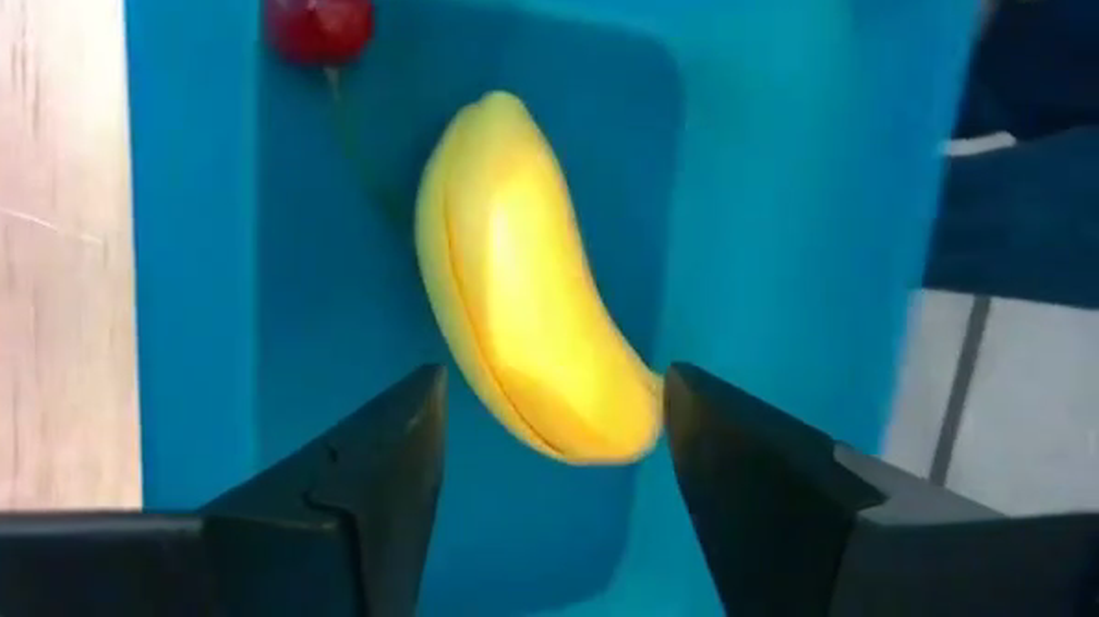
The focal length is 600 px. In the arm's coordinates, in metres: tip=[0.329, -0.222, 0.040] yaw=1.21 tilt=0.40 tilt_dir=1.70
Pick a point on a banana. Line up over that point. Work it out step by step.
Banana: pixel (558, 375)
Where the gripper would land: (537, 372)
Error right in the image: about 0.005 m
Error up in the image: about -0.001 m
Image right, in the arm's axes = (cos(yaw), sin(yaw)) = (cos(1.21), sin(1.21)) = (0.353, 0.936)
Image up, in the arm's axes = (-sin(yaw), cos(yaw)) = (-0.936, 0.353)
Move = error right * image right + error up * image up = 0.005 * (0.353, 0.936) + (-0.001) * (-0.936, 0.353) = (0.003, 0.004) m
Goal = tip + move = (0.329, -0.222) + (0.003, 0.004) = (0.332, -0.218) m
Distance to move = sqrt(0.003^2 + 0.004^2) = 0.005 m
Lined up to begin with (within 0.02 m)? 0.005 < 0.02, so yes
